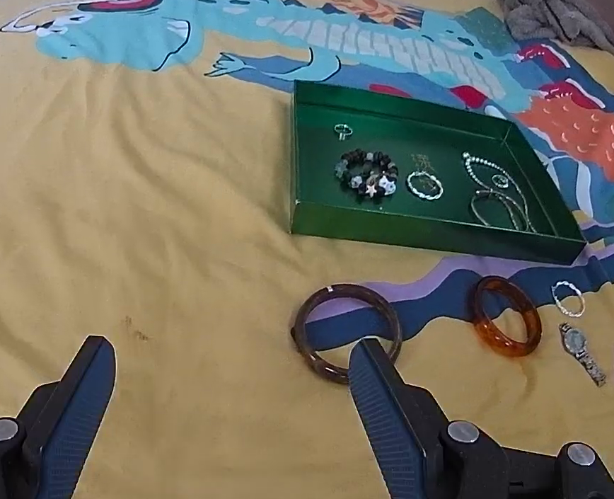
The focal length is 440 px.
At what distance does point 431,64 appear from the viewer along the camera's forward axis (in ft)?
2.253

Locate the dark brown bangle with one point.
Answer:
(348,334)

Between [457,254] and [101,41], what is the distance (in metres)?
0.609

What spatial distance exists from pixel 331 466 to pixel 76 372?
191mm

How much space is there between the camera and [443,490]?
0.230 ft

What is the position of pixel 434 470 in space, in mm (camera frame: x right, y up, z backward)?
(26, -42, -74)

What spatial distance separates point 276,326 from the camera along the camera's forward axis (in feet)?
0.974

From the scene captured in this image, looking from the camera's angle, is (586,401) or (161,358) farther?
(586,401)

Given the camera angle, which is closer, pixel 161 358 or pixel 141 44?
pixel 161 358

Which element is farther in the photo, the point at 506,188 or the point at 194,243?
the point at 506,188

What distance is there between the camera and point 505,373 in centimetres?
29.5

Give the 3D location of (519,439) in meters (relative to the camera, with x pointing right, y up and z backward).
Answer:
(0.153, -0.131, -0.259)

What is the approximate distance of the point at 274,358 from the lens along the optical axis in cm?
27.9

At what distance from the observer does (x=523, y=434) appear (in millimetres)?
261

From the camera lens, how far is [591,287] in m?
0.375

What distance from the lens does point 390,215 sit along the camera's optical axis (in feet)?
1.129

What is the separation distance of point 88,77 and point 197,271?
0.356 meters

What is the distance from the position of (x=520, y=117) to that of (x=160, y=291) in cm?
57.8
